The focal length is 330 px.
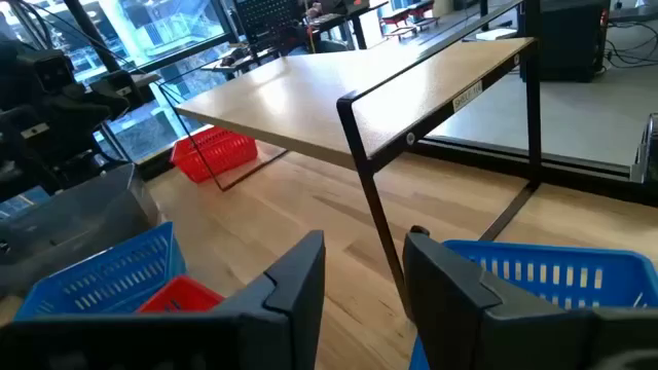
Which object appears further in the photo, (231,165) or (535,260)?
(231,165)

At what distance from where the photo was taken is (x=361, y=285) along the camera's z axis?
0.988 ft

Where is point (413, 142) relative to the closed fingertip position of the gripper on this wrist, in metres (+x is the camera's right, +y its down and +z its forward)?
(0.036, -0.045, 0.090)

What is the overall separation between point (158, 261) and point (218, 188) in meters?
0.199

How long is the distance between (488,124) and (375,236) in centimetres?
229.5

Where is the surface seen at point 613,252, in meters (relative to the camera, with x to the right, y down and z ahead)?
(0.161, 0.038, 0.191)

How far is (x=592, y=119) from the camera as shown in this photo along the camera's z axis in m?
1.992

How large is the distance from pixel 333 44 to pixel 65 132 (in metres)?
2.630

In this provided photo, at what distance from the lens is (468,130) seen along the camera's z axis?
2376 mm

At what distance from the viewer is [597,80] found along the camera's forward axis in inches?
93.74

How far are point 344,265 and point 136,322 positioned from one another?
0.987 ft

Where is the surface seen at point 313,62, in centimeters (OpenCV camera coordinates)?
(-3.2, -17.6, 47.3)

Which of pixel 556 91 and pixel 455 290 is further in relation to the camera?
pixel 556 91

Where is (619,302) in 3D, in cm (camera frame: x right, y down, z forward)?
(16.9, 7.0, 19.6)

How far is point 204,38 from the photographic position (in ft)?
10.844

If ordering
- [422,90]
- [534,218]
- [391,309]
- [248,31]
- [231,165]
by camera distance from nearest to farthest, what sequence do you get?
[422,90] < [391,309] < [534,218] < [231,165] < [248,31]

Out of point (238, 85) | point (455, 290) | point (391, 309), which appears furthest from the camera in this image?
point (238, 85)

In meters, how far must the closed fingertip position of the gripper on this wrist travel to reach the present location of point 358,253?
0.233

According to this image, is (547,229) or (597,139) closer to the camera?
(547,229)

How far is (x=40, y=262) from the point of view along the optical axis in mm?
406

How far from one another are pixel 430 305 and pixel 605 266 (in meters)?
0.176

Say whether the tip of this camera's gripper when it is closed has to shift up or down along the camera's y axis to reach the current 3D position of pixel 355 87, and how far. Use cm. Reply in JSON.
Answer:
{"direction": "up", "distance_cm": 10.7}

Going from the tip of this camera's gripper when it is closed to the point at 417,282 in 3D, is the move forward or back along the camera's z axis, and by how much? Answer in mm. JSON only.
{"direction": "back", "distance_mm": 19}

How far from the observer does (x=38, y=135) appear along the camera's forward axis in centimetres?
43.7

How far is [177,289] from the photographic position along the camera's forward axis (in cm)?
28.7

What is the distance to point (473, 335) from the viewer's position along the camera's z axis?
0.063m

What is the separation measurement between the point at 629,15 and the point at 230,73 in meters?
2.942
